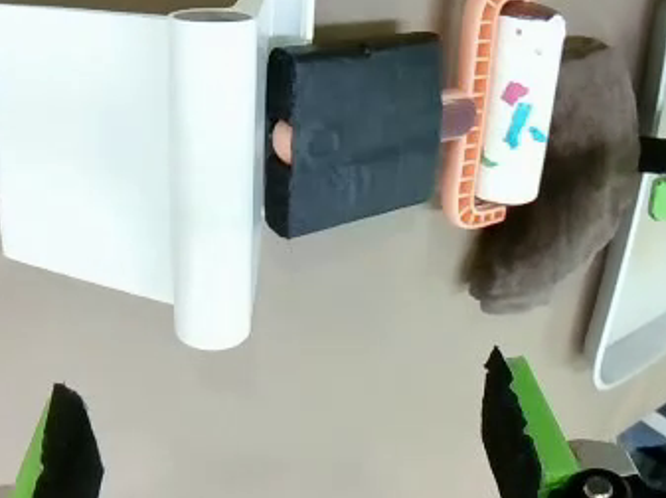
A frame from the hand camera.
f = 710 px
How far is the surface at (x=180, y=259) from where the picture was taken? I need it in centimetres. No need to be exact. 22 centimetres
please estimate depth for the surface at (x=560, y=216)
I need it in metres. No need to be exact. 0.41 metres
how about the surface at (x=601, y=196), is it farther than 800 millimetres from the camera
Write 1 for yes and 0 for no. 0
